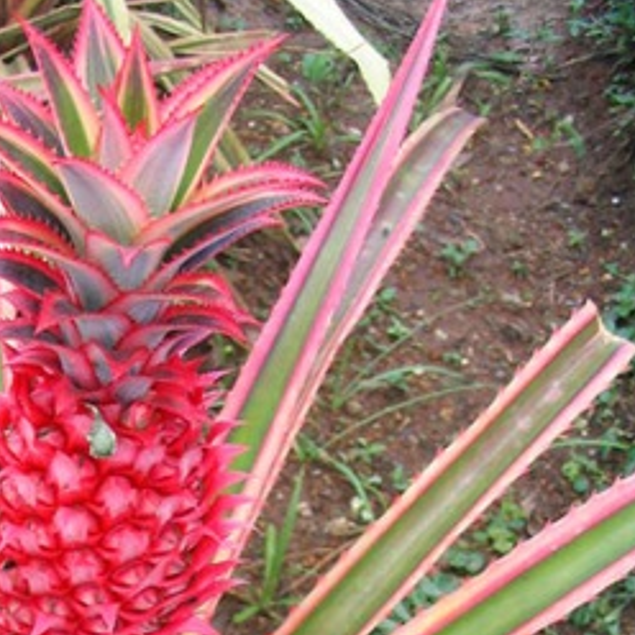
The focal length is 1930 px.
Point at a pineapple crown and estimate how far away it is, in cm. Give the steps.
Position in the image: (119, 208)
Edge pixels: (103, 14), (108, 398)
Apparent size = sqrt((108 - 103)^2 + (398 - 14)^2) = 384 px
Physical size ≈ 12.7 cm
Depth = focal length * physical size / apparent size = 1930 * 12.7 / 384 = 63.8 cm
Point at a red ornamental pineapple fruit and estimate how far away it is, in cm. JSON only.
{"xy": [101, 395], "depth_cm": 64.8}
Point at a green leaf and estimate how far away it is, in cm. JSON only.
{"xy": [421, 531], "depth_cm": 81.1}
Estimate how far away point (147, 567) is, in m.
0.668
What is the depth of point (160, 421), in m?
0.657
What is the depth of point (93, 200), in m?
0.626
